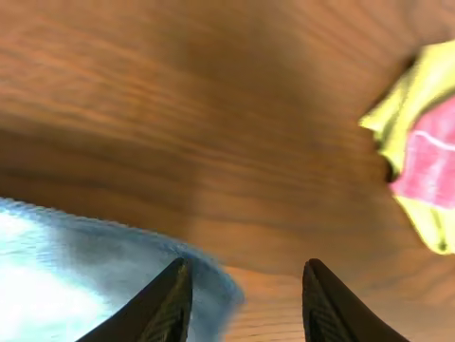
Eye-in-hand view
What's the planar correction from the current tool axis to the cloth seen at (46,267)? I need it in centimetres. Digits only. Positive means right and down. [-9.1, 2.7]
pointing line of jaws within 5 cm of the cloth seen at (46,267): no
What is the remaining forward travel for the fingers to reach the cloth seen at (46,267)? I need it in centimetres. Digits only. 3.6
